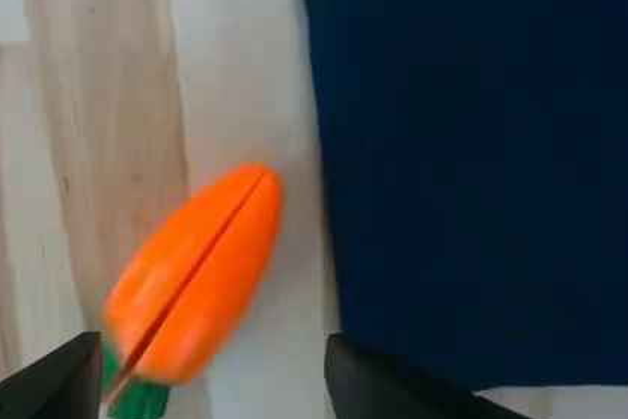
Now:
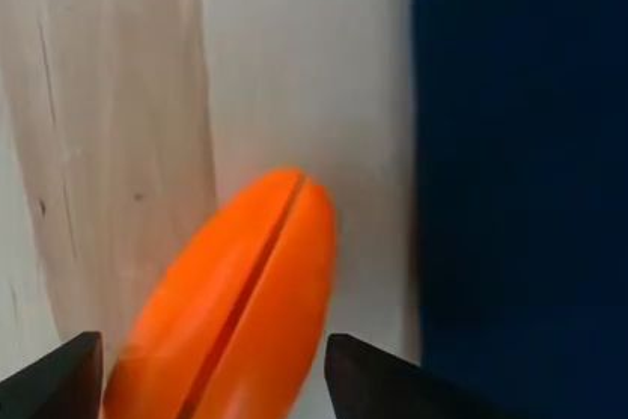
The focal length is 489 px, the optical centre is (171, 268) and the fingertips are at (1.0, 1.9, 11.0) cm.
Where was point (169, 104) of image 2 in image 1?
[155, 111]
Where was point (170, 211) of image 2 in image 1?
[157, 188]
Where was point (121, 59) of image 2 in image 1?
[122, 81]
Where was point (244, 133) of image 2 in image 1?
[207, 132]
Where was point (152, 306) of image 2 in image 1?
[140, 259]
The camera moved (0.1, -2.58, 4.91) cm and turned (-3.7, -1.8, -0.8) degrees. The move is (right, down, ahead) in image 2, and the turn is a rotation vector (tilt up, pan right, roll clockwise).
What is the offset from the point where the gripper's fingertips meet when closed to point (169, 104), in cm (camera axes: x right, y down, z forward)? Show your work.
Same point in image 1: (155, 111)
Lens distortion: small
Without the rotation = (155, 111) rotated by (3.7, 1.8, 0.8) degrees = (173, 75)
Disparity in y = 75 - 104 = -29 px
Pixels from centre = 75 - 268 = -193 px
Depth = (focal length * move down - pixels from centre * move ahead) / disparity = (489 * (-2.58) - (-193) * 4.91) / (-29) = (-1261.62 - (-947.63)) / (-29) = -313.99 / (-29) = 10.8 cm
Right of the camera = (x - centre x) * depth / focal length = (169 - 171) * 10.8 / 489 = 0.0 cm
Down from the camera = (y - centre y) * depth / focal length = (104 - 268) * 10.8 / 489 = -3.6 cm
From the fingertips = (right, down, depth) - fingertips = (0.0, -3.6, 10.8) - (1.0, 1.9, 11.0) = (-1.0, -5.5, -0.2) cm
Between the fingers? no
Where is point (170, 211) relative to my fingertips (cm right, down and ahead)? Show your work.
Same point in image 1: (157, 188)
Lens distortion: small
Without the rotation = (157, 188) rotated by (3.7, 1.8, 0.8) degrees = (174, 155)
Disparity in y = 155 - 211 = -56 px
Pixels from centre = 155 - 268 = -113 px
Depth = (focal length * move down - pixels from centre * move ahead) / disparity = (489 * (-2.58) - (-113) * 4.91) / (-56) = (-1261.62 - (-554.83)) / (-56) = -706.79 / (-56) = 12.6 cm
Right of the camera = (x - centre x) * depth / focal length = (170 - 171) * 12.6 / 489 = 0.0 cm
Down from the camera = (y - centre y) * depth / focal length = (211 - 268) * 12.6 / 489 = -1.5 cm
From the fingertips = (right, down, depth) - fingertips = (0.0, -1.5, 12.6) - (1.0, 1.9, 11.0) = (-1.0, -3.4, 1.6) cm
Between the fingers? no
